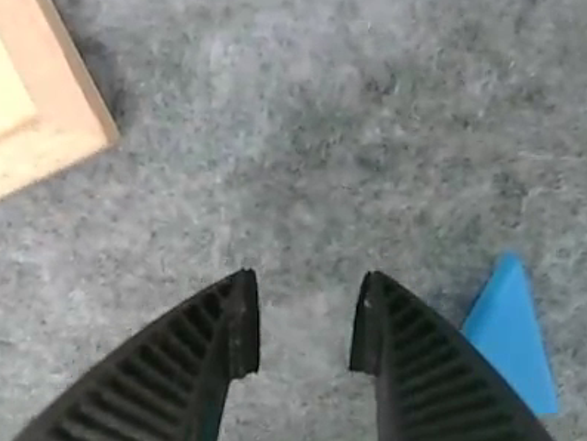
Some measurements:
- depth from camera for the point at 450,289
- The camera is 14.7 centimetres from the point at 450,289.
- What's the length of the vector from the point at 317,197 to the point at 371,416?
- Looks like 5.1 centimetres.
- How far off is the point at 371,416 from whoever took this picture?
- Its depth is about 15.3 centimetres.
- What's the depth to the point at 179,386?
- Depth: 9.8 centimetres.
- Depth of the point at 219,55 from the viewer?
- Estimated at 13.5 centimetres.
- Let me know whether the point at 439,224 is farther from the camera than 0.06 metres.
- yes
